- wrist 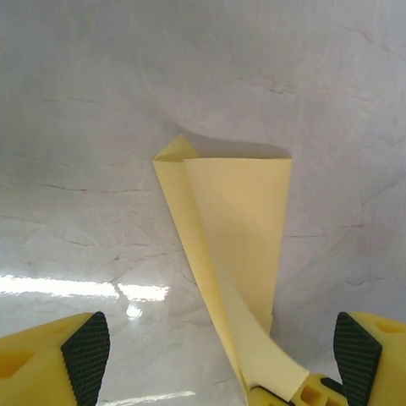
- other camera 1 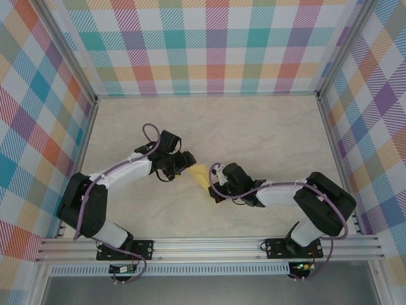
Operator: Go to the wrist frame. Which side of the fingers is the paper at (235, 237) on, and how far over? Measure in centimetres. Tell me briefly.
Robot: 0.9 cm to the right, more or less.
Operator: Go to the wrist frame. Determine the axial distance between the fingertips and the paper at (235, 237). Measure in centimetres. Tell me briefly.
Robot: Something like 7.9 cm.
